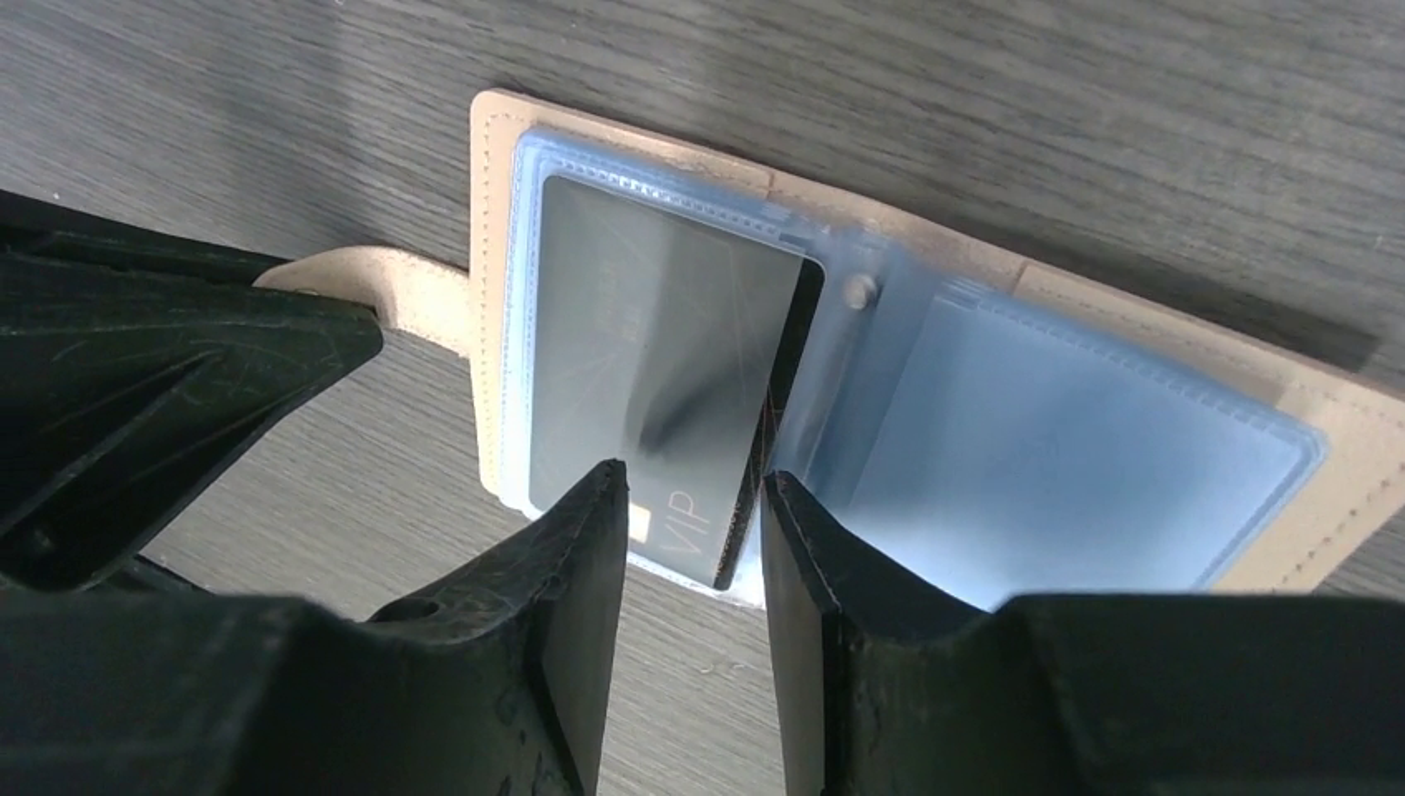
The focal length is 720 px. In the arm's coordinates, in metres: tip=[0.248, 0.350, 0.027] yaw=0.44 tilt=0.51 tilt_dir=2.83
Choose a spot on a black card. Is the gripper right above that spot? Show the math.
Black card: at (675, 305)
Going straight down, the gripper lands at: (701, 467)
Gap right in the image ~ -0.005 m
Gap up in the image ~ 0.037 m
Image right, in the arm's axes = (cos(yaw), sin(yaw)) = (cos(0.44), sin(0.44)) = (0.905, 0.426)
Image up, in the arm's axes = (-sin(yaw), cos(yaw)) = (-0.426, 0.905)
Move = gap right * image right + gap up * image up = -0.005 * (0.905, 0.426) + 0.037 * (-0.426, 0.905) = (-0.020, 0.031) m
Target = tip + move = (0.248, 0.350) + (-0.020, 0.031) = (0.228, 0.381) m
Distance to move = sqrt((-0.020)**2 + 0.031**2) = 0.037 m
Lined up (within 0.02 m)? 0.037 >= 0.02, so no
